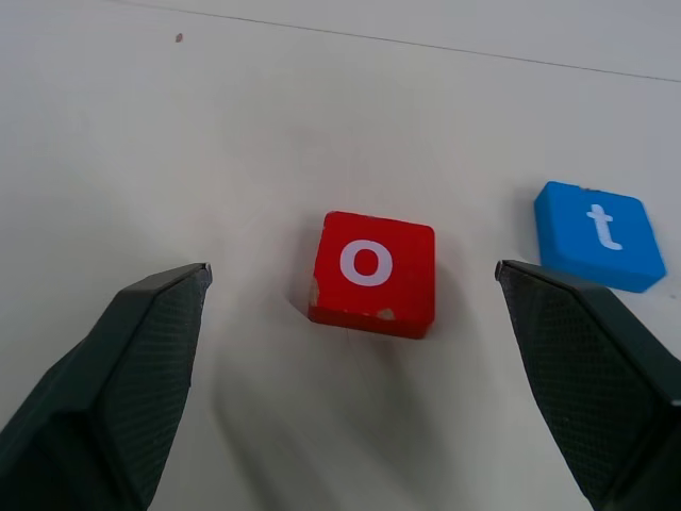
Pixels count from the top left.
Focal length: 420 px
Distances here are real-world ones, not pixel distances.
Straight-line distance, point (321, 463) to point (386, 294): 4.3 centimetres.
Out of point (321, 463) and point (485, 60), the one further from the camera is point (485, 60).
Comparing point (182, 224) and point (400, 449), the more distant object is point (182, 224).
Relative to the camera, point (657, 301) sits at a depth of 12.4 centimetres.
